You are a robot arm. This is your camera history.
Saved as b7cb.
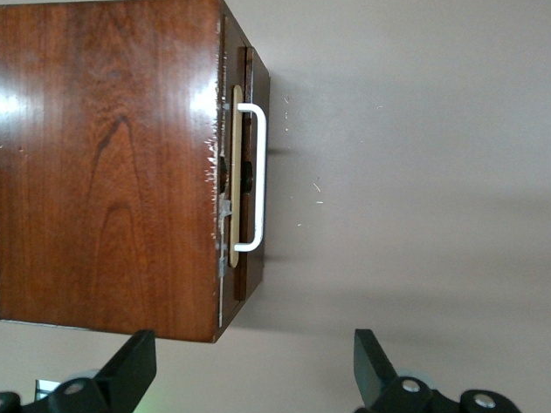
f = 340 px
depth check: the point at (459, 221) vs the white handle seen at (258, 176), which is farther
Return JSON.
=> {"answer": "point at (459, 221)"}
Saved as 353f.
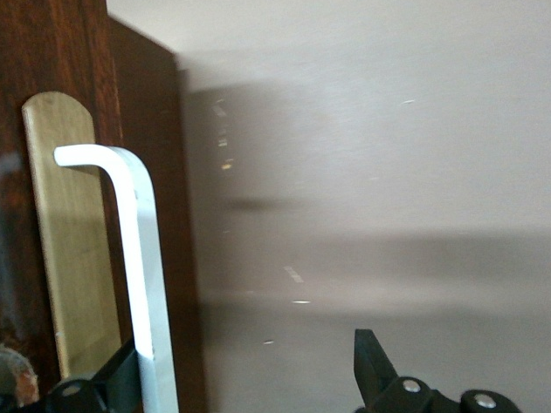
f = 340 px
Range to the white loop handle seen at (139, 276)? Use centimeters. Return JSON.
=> {"answer_cm": 12.1}
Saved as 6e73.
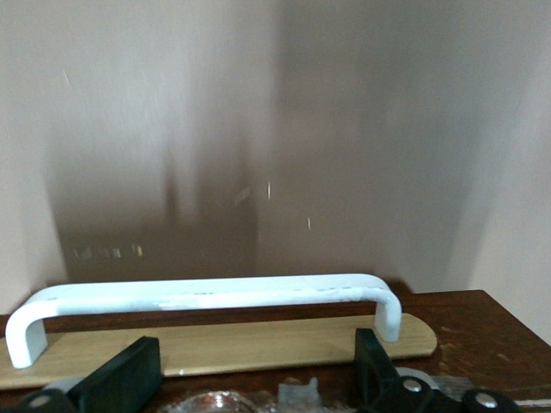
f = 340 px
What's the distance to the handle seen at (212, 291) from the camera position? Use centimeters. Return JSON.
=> {"answer_cm": 17.2}
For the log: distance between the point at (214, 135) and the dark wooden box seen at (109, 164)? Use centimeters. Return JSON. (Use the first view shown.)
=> {"answer_cm": 11.6}
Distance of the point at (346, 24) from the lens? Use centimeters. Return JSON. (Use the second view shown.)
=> {"answer_cm": 23.4}
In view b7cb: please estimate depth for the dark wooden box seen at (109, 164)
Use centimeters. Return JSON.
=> {"answer_cm": 34.7}
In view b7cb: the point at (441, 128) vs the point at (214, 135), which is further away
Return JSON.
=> {"answer": "point at (441, 128)"}
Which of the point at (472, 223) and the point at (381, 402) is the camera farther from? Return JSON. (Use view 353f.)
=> {"answer": "point at (472, 223)"}
